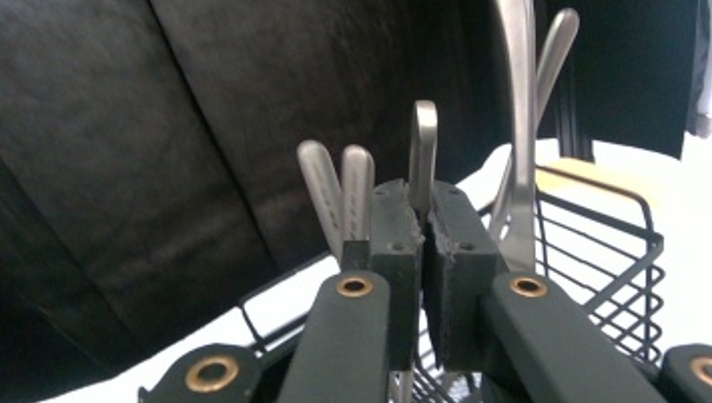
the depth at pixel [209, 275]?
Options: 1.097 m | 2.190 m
1.097 m
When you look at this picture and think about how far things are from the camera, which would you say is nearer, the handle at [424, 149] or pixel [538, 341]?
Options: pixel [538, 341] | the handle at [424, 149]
pixel [538, 341]
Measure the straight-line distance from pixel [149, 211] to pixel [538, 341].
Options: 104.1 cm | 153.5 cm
104.1 cm
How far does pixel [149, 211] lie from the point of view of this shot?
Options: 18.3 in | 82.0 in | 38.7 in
38.7 in
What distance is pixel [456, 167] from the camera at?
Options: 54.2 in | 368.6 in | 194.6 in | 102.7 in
54.2 in
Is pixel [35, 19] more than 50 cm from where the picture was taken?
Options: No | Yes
Yes
